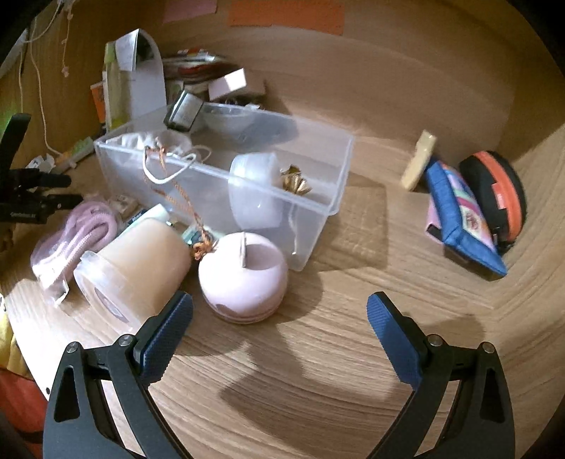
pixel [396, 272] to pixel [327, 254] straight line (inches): 2.9
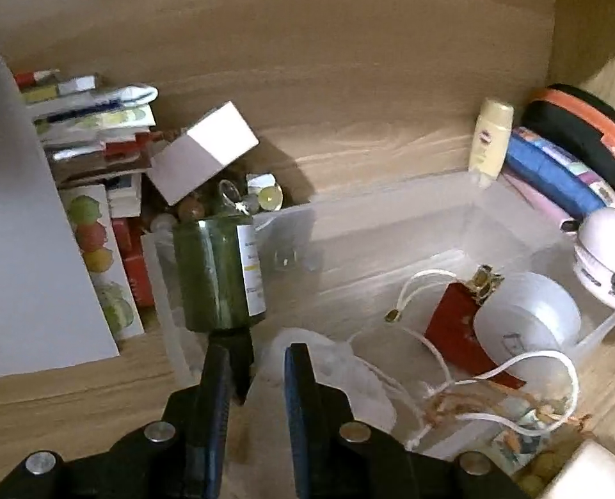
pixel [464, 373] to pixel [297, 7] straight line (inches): 11.5
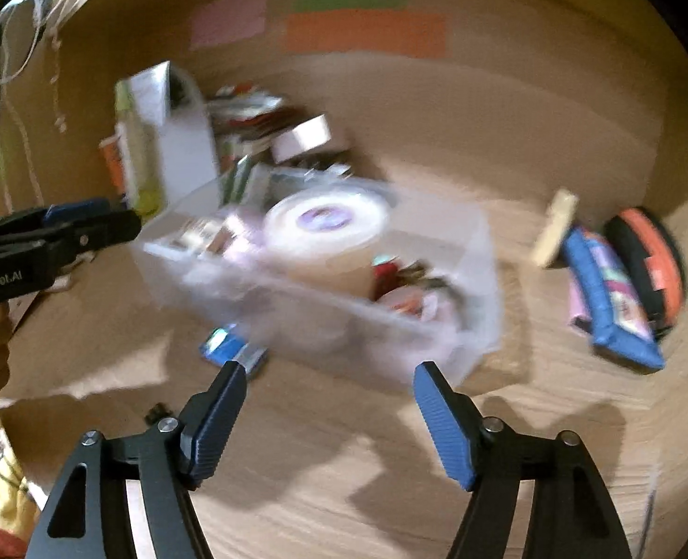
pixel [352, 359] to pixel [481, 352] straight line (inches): 3.0
